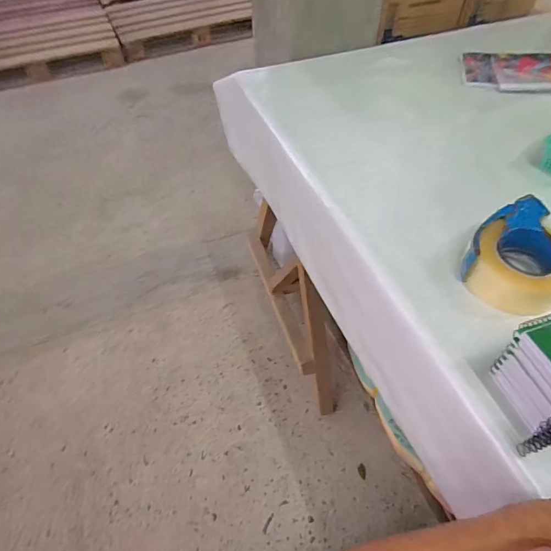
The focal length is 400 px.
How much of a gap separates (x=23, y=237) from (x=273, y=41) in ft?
4.291

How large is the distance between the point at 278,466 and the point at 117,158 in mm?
1653

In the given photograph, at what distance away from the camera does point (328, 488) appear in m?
1.084

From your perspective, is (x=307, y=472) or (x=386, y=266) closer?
(x=386, y=266)

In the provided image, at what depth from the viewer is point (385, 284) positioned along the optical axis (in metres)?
0.560

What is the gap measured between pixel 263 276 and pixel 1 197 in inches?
54.00

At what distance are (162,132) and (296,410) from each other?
1.604 meters

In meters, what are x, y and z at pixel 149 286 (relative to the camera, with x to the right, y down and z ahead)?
(-0.512, 0.049, 1.599)

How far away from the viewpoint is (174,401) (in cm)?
126.0

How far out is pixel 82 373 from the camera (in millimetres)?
1334

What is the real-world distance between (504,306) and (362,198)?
266 mm

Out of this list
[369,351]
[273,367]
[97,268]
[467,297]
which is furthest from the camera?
[97,268]

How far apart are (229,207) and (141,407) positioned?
0.962 m

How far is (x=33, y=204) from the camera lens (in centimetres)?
181.7

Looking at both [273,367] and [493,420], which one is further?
[273,367]

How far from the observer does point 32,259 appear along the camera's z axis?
1.635 metres

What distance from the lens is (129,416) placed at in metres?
1.216

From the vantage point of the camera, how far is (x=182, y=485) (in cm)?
108.4

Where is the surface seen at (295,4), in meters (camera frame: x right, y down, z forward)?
(0.047, -0.648, 1.014)

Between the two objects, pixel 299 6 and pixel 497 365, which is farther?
pixel 299 6

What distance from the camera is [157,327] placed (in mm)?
1470

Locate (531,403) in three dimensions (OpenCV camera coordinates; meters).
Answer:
(0.269, 0.135, 0.411)

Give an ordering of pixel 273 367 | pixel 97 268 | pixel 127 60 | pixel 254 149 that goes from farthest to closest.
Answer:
1. pixel 127 60
2. pixel 97 268
3. pixel 273 367
4. pixel 254 149
